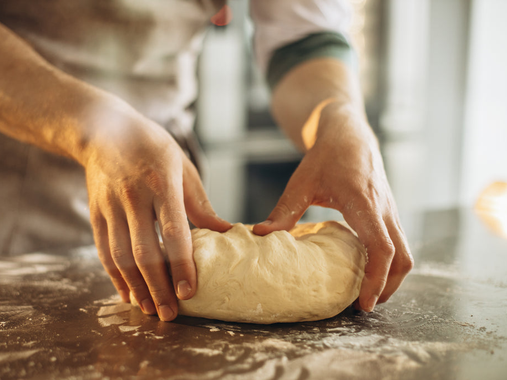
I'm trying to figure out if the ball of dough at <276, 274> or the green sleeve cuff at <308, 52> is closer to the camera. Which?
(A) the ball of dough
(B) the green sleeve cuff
A
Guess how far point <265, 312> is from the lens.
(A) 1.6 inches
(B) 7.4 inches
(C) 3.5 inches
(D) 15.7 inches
D
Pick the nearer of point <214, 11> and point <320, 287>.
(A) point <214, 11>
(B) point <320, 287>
B
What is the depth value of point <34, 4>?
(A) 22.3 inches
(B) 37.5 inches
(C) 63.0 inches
A
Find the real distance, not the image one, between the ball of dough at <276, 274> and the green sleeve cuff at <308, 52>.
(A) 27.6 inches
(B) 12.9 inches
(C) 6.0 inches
B
